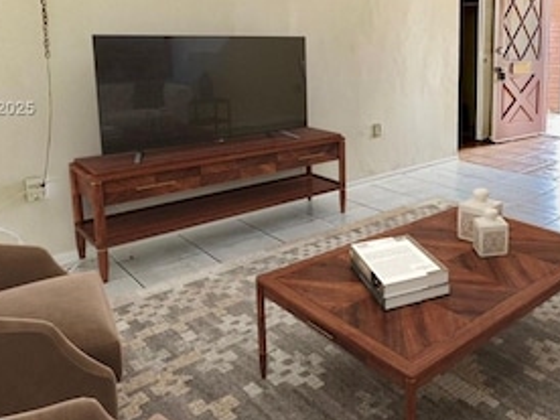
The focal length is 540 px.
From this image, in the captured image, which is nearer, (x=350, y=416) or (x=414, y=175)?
(x=350, y=416)

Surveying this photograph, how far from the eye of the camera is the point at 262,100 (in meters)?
3.84

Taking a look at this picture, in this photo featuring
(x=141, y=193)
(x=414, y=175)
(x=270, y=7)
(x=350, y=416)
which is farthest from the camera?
(x=414, y=175)

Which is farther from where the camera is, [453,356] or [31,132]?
[31,132]

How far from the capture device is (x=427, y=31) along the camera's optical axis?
4.97m

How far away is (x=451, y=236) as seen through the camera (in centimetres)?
242

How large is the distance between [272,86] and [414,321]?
2.43 metres

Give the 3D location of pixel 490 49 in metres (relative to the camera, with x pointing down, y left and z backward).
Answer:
(-1.95, -2.56, -5.99)

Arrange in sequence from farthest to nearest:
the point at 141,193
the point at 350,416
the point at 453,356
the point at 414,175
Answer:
the point at 414,175
the point at 141,193
the point at 350,416
the point at 453,356

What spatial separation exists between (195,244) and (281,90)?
1170 millimetres

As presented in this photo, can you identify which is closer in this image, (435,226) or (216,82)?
(435,226)

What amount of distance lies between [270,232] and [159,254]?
69 cm

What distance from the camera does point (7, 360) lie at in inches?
71.7

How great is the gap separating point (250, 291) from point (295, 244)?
636 millimetres

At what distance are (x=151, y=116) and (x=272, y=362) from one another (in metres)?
1.78

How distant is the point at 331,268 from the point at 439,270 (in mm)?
468

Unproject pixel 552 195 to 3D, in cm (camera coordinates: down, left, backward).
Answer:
(-9, -230, -419)

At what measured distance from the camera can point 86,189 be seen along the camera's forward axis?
3422 millimetres

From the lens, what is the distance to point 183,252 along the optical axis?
146 inches

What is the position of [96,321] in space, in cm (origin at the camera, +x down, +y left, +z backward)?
(34, 56, -209)

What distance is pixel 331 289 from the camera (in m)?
2.08

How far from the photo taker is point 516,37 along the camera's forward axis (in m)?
6.04

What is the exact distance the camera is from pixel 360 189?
4.73 metres
